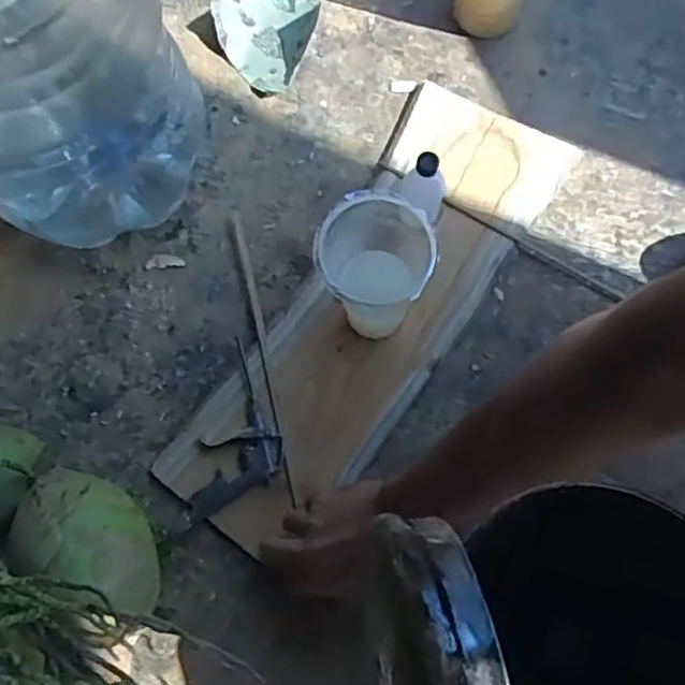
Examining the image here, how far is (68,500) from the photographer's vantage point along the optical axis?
22.91 inches

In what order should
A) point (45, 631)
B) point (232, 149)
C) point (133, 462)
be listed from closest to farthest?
1. point (45, 631)
2. point (133, 462)
3. point (232, 149)

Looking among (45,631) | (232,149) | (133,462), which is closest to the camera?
(45,631)

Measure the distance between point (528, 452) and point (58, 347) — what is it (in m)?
0.51

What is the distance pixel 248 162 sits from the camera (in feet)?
2.49

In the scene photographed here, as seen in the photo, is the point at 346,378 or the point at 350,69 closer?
the point at 346,378

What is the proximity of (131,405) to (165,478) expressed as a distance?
8.6cm

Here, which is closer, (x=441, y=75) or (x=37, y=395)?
(x=37, y=395)

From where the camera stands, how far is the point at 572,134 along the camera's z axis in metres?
0.74

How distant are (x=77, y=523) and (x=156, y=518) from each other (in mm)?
94

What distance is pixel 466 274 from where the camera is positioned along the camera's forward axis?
70.9 centimetres

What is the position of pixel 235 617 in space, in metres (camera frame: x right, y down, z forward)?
(-0.099, 0.256, 0.635)

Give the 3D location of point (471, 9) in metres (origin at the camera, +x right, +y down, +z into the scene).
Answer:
(0.141, -0.364, 0.746)

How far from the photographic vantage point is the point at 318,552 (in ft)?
1.83

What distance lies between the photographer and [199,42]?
0.80 meters

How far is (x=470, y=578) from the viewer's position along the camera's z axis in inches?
6.66

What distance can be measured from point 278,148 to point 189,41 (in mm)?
181

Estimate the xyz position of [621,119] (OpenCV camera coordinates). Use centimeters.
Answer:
(30.5, -24.4, 74.7)

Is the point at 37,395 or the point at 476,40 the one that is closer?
the point at 37,395

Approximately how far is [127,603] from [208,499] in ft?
0.39

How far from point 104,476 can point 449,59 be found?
58.6 centimetres

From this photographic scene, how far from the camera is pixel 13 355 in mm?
711

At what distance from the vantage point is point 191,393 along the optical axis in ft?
2.29
